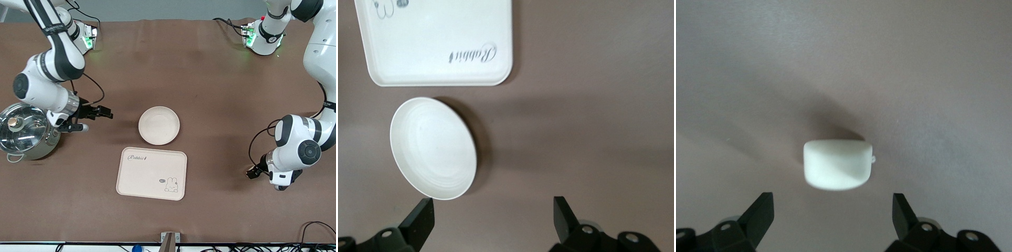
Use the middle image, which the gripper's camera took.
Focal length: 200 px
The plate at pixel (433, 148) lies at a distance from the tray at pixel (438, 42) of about 19.5cm.
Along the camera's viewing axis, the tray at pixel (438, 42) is 33.4cm out.
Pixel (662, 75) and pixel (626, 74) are 3.7cm apart.
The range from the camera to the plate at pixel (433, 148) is 39.7cm.
